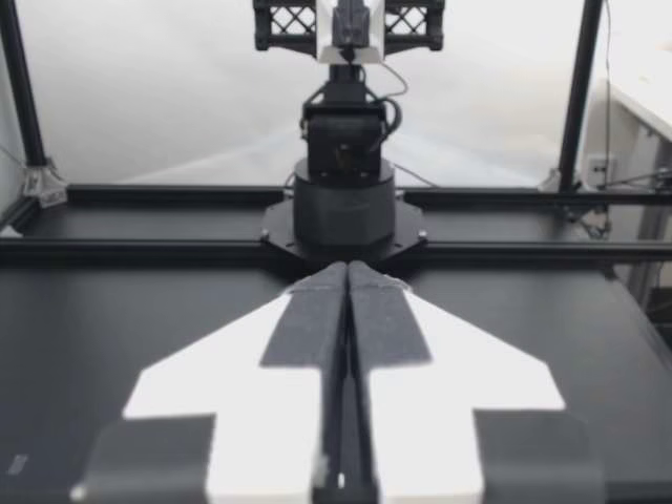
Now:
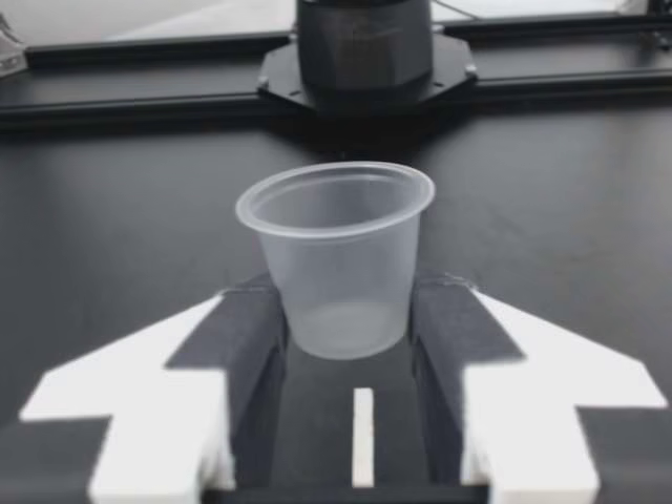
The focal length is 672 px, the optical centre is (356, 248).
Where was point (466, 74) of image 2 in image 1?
[419, 238]
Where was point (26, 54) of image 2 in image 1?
[68, 190]
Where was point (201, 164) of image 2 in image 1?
[216, 297]
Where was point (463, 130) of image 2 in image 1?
[415, 281]
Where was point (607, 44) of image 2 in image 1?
[529, 214]
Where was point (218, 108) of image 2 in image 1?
[228, 251]
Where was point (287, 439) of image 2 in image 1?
out of view
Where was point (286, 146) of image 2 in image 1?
[281, 286]
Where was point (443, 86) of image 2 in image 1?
[401, 247]
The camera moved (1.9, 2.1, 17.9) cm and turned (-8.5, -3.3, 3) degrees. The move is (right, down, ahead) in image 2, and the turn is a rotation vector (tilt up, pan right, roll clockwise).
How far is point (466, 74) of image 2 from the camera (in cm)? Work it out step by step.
Match in image 1: (419, 238)
Lens distortion: small
Without the rotation = (419, 238) rotated by (8.5, 3.3, -3) degrees = (456, 132)
Shift in y = 132 - 74 = 58 px
Pixels from centre = 132 - 248 = -116 px
Depth = (focal length × move down - pixels from centre × move ahead) / shift = (672 × 2.1 - (-116) × 17.9) / 58 = (1411.2 - (-2076.4)) / 58 = 3487.6 / 58 = 60.1 cm
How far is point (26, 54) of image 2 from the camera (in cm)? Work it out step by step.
Match in image 1: (68, 190)
Lens distortion: small
Without the rotation = (68, 190) rotated by (8.5, 3.3, -3) degrees = (102, 104)
Shift in x = 102 - 26 = 76 px
Pixels from centre = 102 - 356 = -254 px
Depth = (focal length × move right - pixels from centre × move ahead) / shift = (672 × 1.9 - (-254) × 17.9) / 76 = (1276.8 - (-4546.6)) / 76 = 5823.4 / 76 = 76.6 cm
